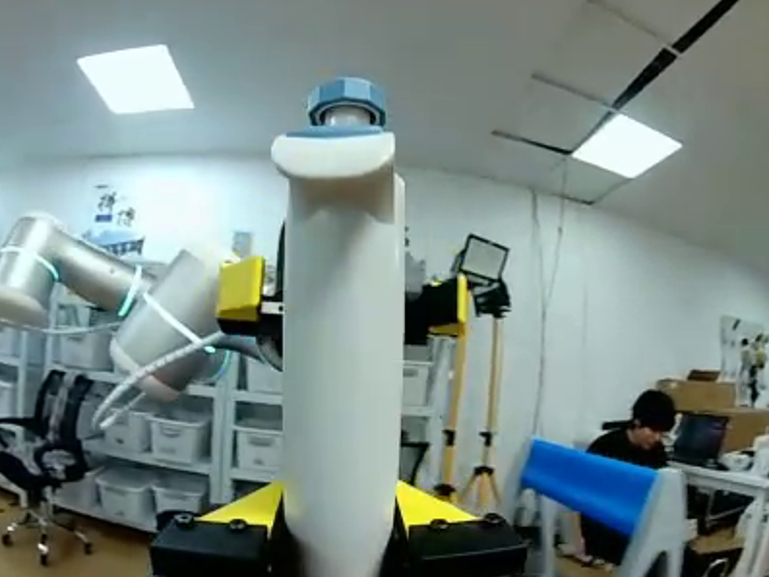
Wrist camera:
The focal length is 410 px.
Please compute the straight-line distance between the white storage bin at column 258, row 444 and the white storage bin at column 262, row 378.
Close to 13.5 inches.
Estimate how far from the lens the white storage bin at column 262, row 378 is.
Looks like 81.8 inches.
